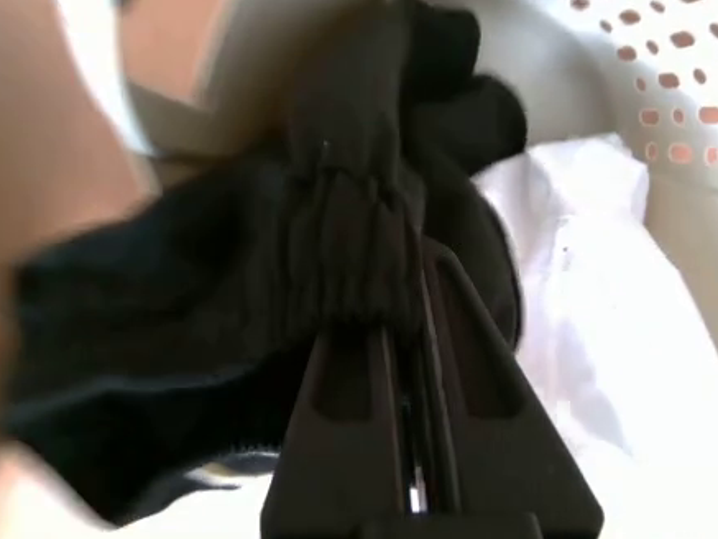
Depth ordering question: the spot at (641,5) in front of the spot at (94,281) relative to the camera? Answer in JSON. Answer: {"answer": false}
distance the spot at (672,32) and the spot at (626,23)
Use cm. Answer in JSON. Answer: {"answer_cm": 4.2}
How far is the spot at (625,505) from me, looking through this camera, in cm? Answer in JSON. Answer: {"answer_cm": 27.0}
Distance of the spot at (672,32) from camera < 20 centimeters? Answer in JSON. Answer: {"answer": false}
